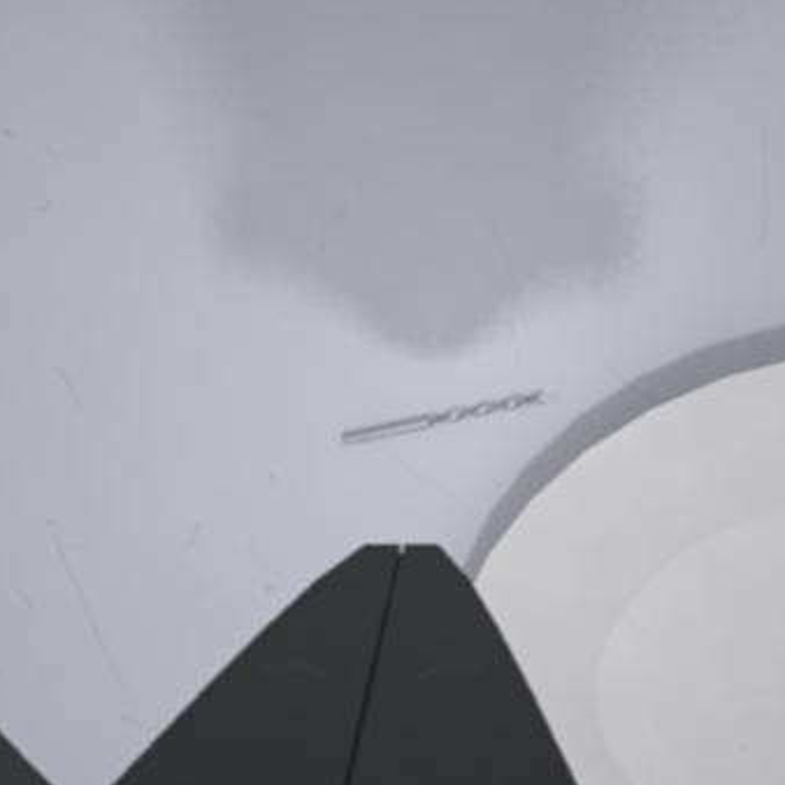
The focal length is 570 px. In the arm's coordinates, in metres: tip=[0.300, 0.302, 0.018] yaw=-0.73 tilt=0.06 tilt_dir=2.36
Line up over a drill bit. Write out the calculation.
Drill bit: at (430, 421)
Going straight down, the gripper lands at: (451, 417)
Offset right in the picture ≈ -0.006 m
Offset up in the picture ≈ -0.002 m
Picture right, in the arm's axes = (cos(yaw), sin(yaw)) = (cos(-0.73), sin(-0.73)) = (0.745, -0.667)
Picture up, in the arm's axes = (-sin(yaw), cos(yaw)) = (0.667, 0.745)
Move = offset right × picture right + offset up × picture up = -0.006 × (0.745, -0.667) + (-0.002) × (0.667, 0.745) = (-0.006, 0.003) m
New position = tip + move = (0.300, 0.302) + (-0.006, 0.003) = (0.294, 0.305) m
Length of the move = √((-0.006)² + 0.003²) = 0.007 m
Lined up before the move (within 0.02 m)? 0.007 < 0.02, so yes
